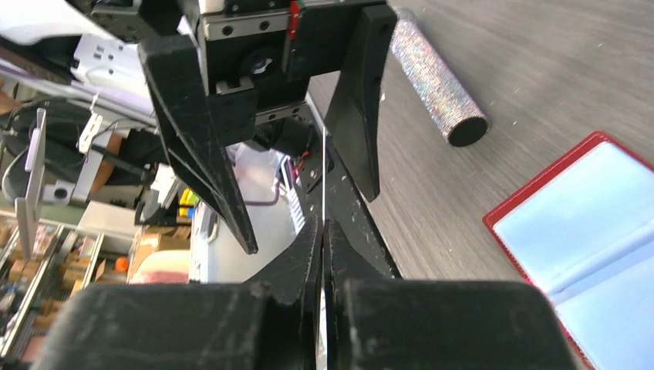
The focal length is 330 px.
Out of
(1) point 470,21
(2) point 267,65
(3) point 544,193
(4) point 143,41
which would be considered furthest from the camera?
(1) point 470,21

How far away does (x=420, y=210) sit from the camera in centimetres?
34.1

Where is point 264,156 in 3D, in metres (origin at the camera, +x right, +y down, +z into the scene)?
(-0.139, -0.066, 0.723)

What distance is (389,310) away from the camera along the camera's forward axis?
0.032 meters

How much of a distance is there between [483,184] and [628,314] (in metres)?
0.134

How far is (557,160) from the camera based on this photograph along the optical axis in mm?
247

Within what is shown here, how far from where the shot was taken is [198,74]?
15.0 centimetres

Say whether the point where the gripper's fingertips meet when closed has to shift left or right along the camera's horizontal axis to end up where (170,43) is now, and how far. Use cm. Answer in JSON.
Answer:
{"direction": "left", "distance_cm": 6.4}

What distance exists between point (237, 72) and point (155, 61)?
0.205 ft

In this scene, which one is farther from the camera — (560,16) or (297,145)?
(297,145)

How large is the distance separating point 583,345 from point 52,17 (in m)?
0.475

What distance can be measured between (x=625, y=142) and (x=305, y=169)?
40.2 centimetres

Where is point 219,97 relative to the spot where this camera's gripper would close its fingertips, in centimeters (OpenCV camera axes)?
(-6.0, -6.8, 4.2)

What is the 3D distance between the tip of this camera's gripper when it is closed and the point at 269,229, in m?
0.464

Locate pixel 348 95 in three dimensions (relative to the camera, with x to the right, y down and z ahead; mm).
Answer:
(13, -61, 222)

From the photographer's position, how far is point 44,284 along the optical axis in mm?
3560

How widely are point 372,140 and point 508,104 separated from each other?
158mm

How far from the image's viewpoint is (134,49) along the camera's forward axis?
1.423ft

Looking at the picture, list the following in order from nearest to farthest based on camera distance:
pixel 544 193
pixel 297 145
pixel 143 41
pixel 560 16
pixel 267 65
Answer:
pixel 143 41 → pixel 267 65 → pixel 544 193 → pixel 560 16 → pixel 297 145

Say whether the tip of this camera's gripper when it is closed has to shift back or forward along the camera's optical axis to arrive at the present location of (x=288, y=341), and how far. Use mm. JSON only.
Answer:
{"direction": "back", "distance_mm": 96}

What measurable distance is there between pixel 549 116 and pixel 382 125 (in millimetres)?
203

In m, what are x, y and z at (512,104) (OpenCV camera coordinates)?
(0.163, -0.073, 0.295)

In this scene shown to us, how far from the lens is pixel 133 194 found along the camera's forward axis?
4327 millimetres

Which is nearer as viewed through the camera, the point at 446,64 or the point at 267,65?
the point at 267,65

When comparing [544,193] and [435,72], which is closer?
[544,193]

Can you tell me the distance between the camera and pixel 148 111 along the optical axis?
0.750 m

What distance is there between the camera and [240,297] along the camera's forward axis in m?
0.033
